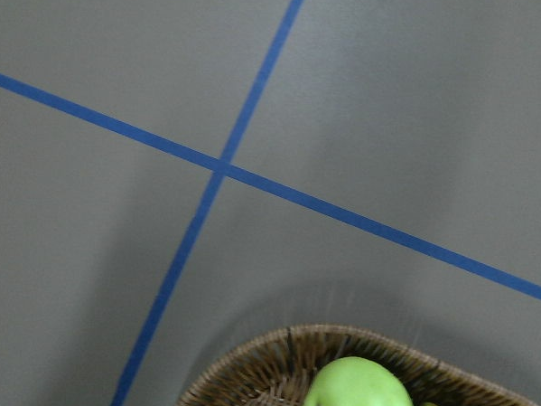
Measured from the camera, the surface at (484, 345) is 31.9 centimeters away.
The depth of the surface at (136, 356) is 30.7 centimeters.
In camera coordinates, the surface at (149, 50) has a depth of 33.6 centimeters.
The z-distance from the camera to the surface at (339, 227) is 32.5 centimeters.
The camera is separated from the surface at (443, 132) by 33.7 centimeters.
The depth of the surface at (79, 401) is 30.2 centimeters.
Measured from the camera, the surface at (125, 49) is 33.5 centimeters away.
